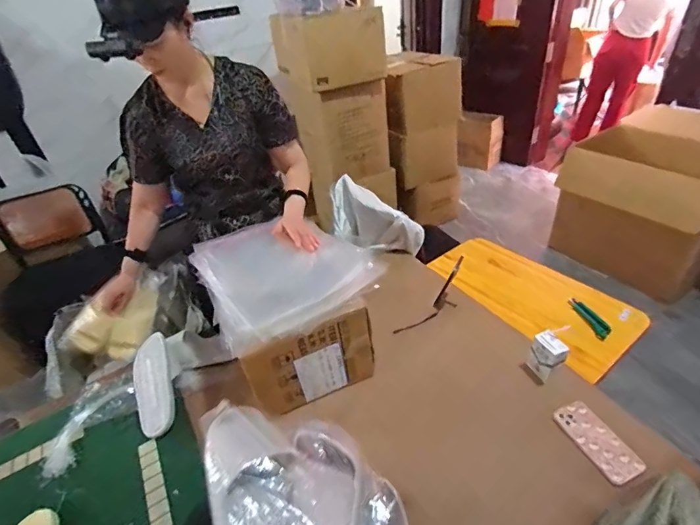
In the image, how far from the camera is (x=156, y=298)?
3.906ft

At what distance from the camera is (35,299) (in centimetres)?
192.8

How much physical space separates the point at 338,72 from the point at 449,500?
5.345 ft

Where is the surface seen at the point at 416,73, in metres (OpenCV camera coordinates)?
(0.352, -0.997, 2.045)

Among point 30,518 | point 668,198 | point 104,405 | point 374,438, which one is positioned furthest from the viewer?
point 668,198

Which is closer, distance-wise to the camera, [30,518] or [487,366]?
[30,518]

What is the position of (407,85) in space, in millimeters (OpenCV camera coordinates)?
(308, -946, 2078)

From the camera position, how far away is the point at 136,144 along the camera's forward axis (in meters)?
1.021

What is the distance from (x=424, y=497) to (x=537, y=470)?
280mm

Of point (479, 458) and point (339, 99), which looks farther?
point (339, 99)

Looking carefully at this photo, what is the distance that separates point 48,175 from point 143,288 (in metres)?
1.257

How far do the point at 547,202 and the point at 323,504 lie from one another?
2059 millimetres

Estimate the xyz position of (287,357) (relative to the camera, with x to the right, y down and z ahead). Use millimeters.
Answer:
(-127, 195, 795)

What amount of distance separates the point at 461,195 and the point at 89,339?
6.472 ft

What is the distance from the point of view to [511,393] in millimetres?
975

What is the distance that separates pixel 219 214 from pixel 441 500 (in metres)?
0.945

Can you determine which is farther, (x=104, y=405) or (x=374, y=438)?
(x=374, y=438)

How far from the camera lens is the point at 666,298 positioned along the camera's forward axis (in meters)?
1.729

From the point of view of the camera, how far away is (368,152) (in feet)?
6.450

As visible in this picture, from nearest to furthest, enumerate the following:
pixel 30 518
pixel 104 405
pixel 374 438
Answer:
pixel 30 518, pixel 104 405, pixel 374 438

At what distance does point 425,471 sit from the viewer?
3.242 ft

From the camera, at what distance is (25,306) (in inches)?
75.44

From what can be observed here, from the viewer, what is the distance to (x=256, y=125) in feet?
3.417
